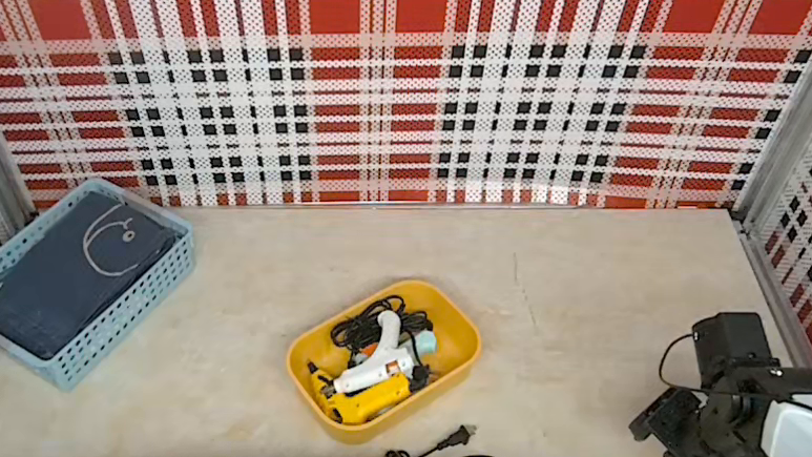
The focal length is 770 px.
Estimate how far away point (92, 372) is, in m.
1.045
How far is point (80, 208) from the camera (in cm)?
115.1
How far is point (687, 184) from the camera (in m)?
1.246
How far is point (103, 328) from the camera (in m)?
1.021
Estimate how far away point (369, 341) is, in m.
1.035
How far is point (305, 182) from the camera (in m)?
1.273
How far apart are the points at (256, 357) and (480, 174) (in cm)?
48.6
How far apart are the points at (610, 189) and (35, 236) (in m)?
0.905
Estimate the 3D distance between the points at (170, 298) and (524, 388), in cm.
52.1
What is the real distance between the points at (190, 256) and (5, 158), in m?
0.342
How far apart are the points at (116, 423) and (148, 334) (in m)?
0.143
